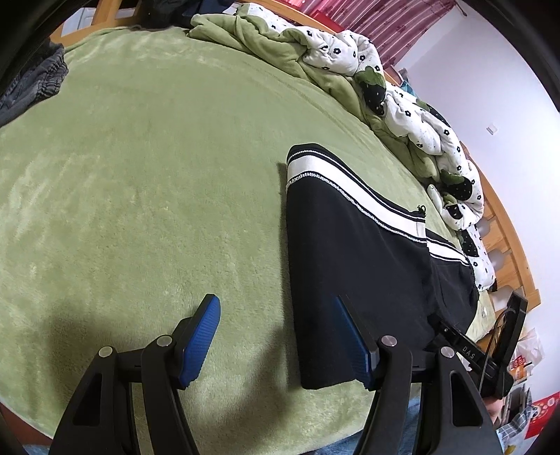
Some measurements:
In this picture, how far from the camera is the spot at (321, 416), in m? Roughly 0.133 m.
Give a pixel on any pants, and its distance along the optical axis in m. (350, 252), 0.199 m
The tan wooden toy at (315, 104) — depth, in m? No tan wooden toy in this image.
